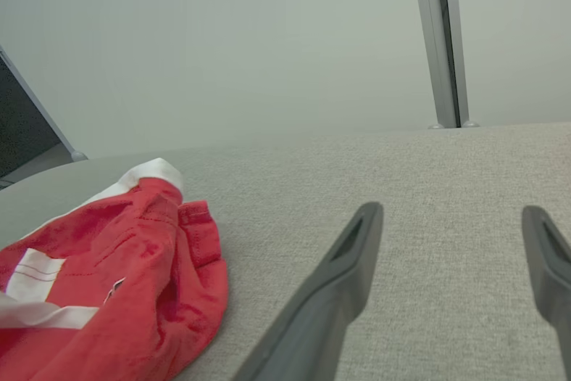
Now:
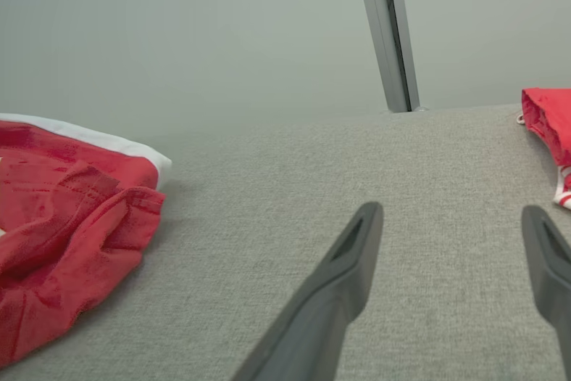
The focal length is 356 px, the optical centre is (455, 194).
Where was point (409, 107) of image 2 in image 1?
[458, 123]
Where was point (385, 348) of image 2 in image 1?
[469, 365]
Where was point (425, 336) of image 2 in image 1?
[508, 356]
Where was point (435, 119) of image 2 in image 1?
[495, 136]
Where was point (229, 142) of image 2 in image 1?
[298, 153]
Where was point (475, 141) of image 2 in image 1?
[539, 160]
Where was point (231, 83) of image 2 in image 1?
[292, 94]
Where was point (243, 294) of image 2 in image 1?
hidden
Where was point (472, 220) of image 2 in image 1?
hidden
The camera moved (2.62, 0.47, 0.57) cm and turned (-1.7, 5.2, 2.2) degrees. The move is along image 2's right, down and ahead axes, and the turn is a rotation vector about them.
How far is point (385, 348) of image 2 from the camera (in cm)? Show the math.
Same point in image 1: (469, 365)
Lens distortion: small
Without the rotation = (469, 365) rotated by (1.7, -5.2, -2.2) degrees = (443, 352)
Parallax in x = 443 - 385 = 58 px
Pixels from centre = 443 - 455 = -12 px
Depth = (focal length × move right - pixels from centre × move ahead) / parallax = (356 × 2.62 - (-12) × 0.57) / 58 = (932.72 - (-6.84)) / 58 = 939.56 / 58 = 16.2 cm
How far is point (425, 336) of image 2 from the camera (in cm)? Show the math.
Same point in image 1: (508, 356)
Lens distortion: small
Without the rotation = (508, 356) rotated by (1.7, -5.2, -2.2) degrees = (481, 340)
Parallax in x = 481 - 425 = 56 px
Pixels from centre = 481 - 455 = 26 px
Depth = (focal length × move right - pixels from centre × move ahead) / parallax = (356 × 2.62 - 26 × 0.57) / 56 = (932.72 - 14.82) / 56 = 917.9 / 56 = 16.4 cm
